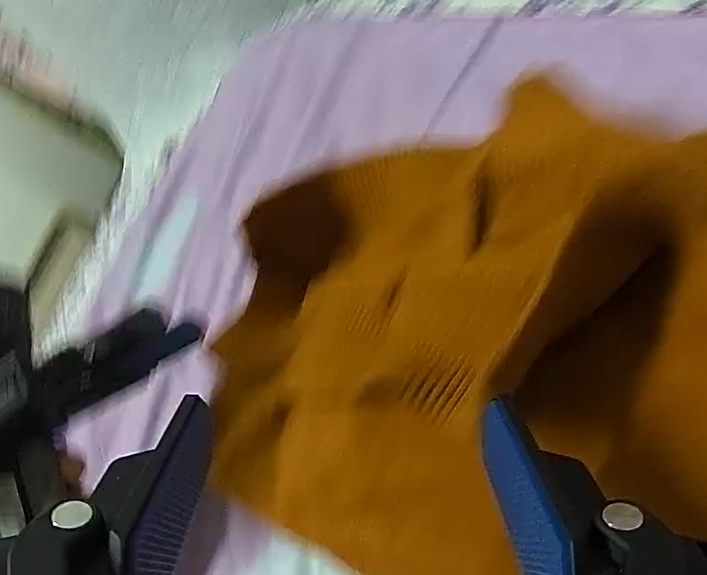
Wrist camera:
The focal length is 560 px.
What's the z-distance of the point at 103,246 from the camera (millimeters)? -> 1155 mm or so.
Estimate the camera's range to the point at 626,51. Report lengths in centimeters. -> 23.3 cm, roughly.
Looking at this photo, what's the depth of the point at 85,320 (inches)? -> Approximately 33.6 in.
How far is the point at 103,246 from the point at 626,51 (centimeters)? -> About 115.1 cm, straight-line.
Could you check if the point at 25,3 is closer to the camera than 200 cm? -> yep
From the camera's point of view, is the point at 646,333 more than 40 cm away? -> nope
